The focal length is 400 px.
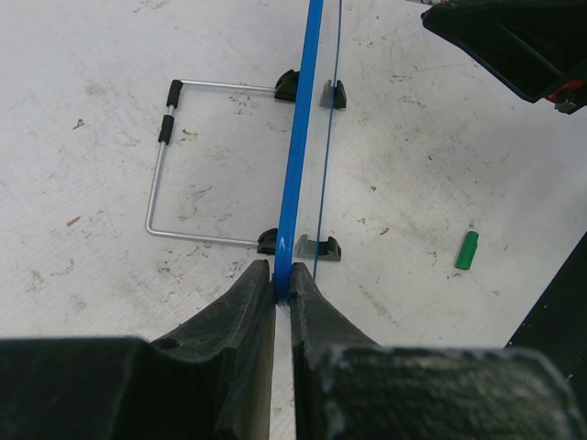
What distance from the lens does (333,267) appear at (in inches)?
14.30

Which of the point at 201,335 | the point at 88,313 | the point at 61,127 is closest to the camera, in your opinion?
the point at 201,335

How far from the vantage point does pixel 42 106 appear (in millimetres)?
357

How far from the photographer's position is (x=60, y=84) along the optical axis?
14.46 inches

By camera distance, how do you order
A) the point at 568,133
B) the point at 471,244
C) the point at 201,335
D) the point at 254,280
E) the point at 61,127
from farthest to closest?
the point at 568,133 > the point at 471,244 > the point at 61,127 > the point at 254,280 > the point at 201,335

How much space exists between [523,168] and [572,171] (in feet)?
0.22

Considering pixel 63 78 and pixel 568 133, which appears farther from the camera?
pixel 568 133

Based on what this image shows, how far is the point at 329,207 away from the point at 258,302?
286 millimetres

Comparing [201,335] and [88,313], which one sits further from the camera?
[88,313]

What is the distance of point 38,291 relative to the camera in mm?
310

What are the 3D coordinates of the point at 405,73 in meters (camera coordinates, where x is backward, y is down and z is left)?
(-0.449, -0.165, -0.127)

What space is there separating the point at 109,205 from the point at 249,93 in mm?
174

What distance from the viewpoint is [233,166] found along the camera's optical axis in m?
0.38

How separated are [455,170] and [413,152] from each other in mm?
50

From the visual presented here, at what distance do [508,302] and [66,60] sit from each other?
0.49 m

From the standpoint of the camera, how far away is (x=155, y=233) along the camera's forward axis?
339mm

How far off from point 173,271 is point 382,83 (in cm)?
29.8

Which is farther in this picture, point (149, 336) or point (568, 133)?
point (568, 133)

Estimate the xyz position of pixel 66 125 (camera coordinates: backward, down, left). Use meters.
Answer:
(-0.357, -0.086, 0.205)

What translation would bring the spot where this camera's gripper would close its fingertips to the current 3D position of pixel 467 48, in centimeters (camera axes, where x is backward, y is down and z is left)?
(-8.0, -11.8, -10.6)

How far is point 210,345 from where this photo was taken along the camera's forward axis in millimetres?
72

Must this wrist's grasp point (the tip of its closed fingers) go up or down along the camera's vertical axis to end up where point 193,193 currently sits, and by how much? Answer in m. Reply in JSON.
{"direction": "up", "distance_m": 0.042}

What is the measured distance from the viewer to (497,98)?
0.46 m

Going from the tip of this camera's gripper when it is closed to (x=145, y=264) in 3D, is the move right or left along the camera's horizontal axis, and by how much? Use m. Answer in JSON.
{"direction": "left", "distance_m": 0.119}

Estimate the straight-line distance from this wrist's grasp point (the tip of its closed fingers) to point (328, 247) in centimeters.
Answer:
21.0

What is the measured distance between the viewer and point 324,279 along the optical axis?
0.36m

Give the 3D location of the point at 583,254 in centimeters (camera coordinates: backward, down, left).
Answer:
(-41.8, 3.7, -31.0)
